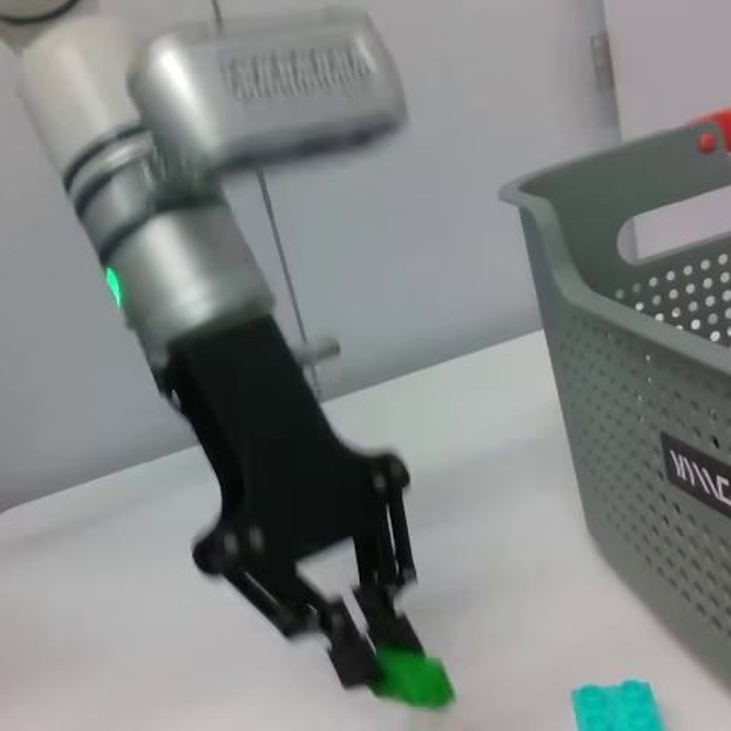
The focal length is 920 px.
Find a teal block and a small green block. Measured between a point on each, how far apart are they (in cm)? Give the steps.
Teal block: at (625, 707), depth ≈ 37.1 cm
Small green block: at (414, 678), depth ≈ 34.7 cm
Offset across the image ≈ 9.0 cm
Depth offset = 37.1 - 34.7 = 2.4 cm
Distance = √(offset across the image² + depth offset²) = √(9.0² + 2.4²) = 9.3 cm
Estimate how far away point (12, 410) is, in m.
0.78
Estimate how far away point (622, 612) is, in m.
0.44
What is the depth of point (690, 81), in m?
0.73
